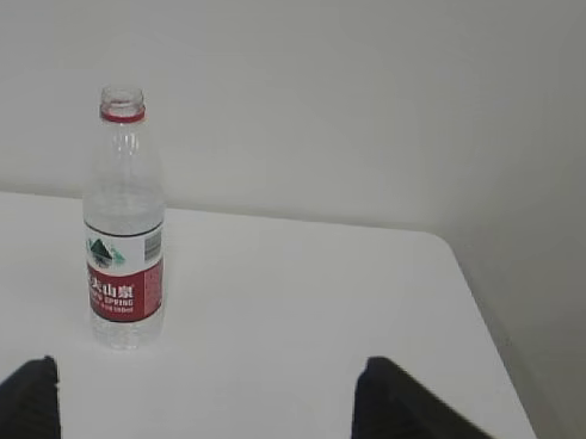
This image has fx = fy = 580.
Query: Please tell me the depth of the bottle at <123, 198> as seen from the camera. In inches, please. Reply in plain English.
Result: The z-distance from the camera to the bottle at <123, 198> is 17.0 inches.
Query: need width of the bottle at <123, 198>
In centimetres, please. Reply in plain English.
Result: The breadth of the bottle at <123, 198> is about 6.1 centimetres.
